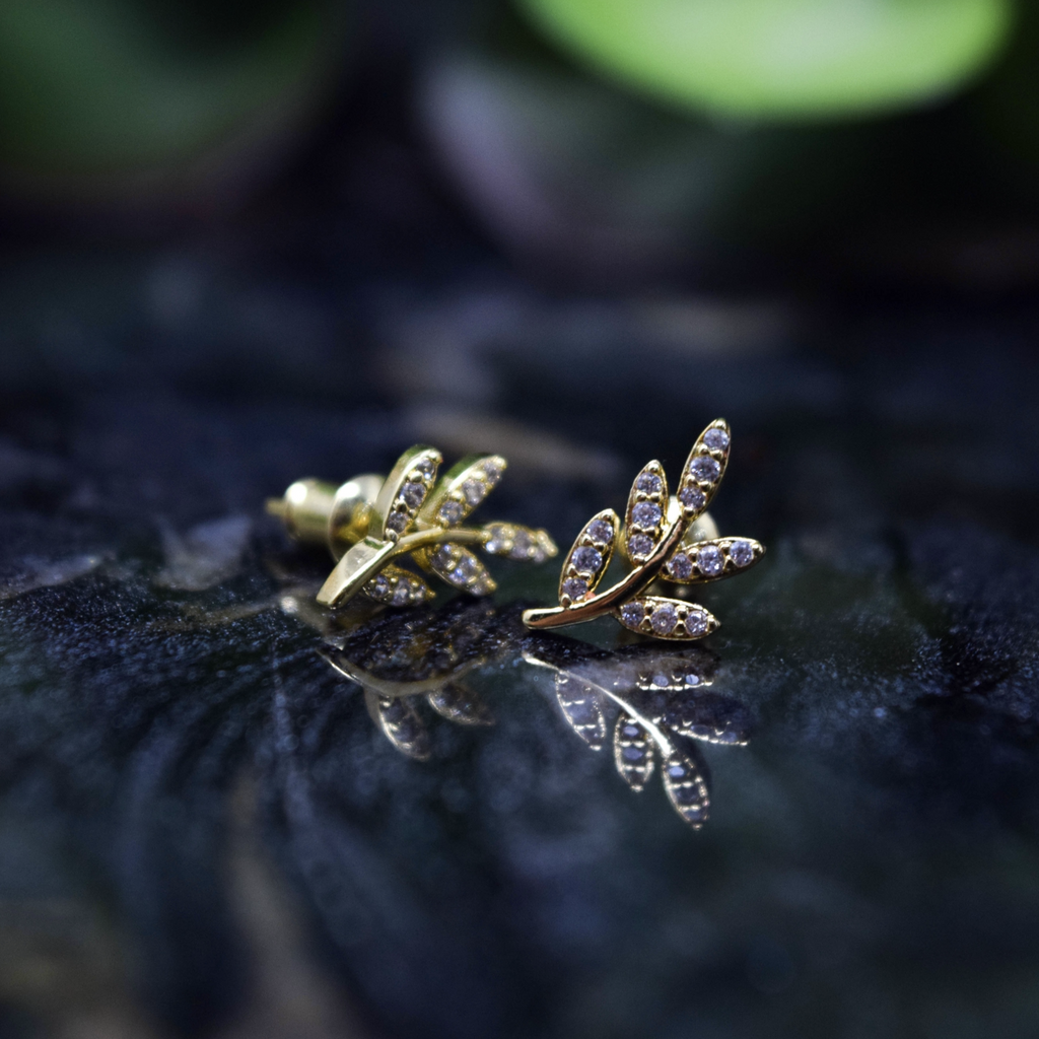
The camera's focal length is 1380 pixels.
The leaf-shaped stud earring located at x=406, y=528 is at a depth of 6.6 centimeters.
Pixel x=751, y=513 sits 7.7 centimeters from the camera.
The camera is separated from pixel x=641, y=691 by 5.9 centimeters.
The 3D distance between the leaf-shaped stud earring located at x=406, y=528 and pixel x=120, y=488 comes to 2.1 centimeters.
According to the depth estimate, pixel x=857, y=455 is 8.5 centimeters from the camera.
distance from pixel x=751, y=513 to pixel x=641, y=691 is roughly 2.1 centimeters
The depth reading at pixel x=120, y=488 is 7.8 centimeters.
